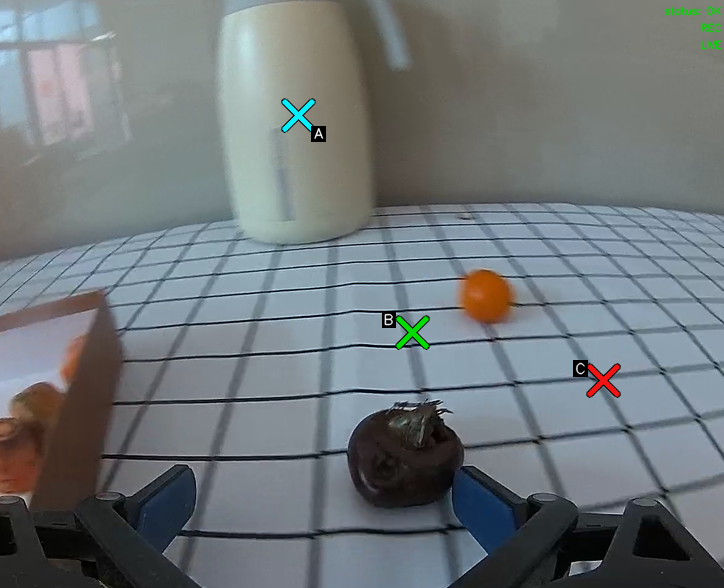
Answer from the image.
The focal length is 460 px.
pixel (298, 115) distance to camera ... 35.1 cm
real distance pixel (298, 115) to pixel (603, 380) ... 29.1 cm
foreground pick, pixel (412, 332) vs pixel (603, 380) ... Pixel (603, 380)
